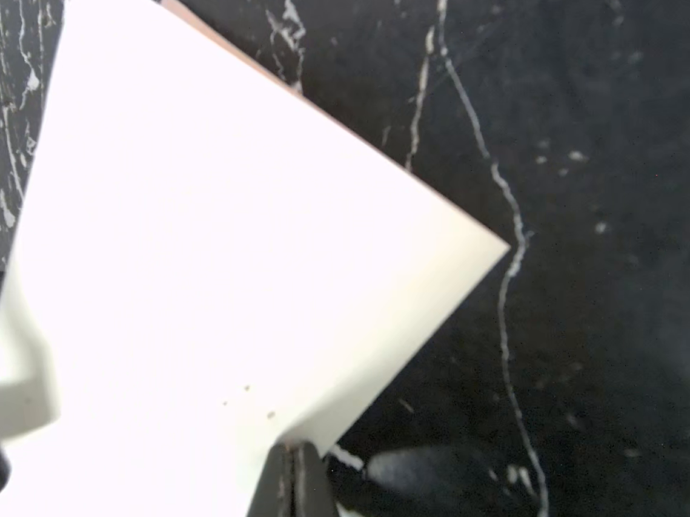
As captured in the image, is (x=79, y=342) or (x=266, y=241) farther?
(x=79, y=342)

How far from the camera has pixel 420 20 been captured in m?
0.076

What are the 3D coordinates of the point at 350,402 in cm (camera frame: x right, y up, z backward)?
(0.0, -2.9, -9.1)

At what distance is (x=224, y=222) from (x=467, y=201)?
0.053m

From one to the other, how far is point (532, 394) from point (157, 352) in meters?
0.087

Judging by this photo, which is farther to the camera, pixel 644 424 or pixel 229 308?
pixel 229 308

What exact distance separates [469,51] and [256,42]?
47 mm

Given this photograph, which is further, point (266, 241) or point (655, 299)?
point (266, 241)

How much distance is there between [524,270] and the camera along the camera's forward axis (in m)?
0.076

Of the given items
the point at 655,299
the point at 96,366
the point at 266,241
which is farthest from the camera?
the point at 96,366

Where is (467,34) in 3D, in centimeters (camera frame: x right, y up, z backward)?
(2.1, 3.7, -7.4)

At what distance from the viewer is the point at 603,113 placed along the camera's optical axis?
0.225 feet

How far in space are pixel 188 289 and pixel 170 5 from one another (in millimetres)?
68

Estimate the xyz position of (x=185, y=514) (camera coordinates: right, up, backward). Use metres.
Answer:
(-0.044, -0.065, -0.110)

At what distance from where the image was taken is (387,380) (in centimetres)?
8.8

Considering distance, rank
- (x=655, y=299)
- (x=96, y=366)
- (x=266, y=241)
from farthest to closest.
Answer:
1. (x=96, y=366)
2. (x=266, y=241)
3. (x=655, y=299)

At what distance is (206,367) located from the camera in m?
0.101

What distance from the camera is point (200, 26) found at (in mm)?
93

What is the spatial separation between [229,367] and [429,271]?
5.3cm

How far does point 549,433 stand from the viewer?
78 mm

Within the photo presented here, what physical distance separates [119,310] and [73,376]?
0.029 m

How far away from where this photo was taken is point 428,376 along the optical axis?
8.5cm

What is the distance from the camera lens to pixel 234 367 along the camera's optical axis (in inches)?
3.87
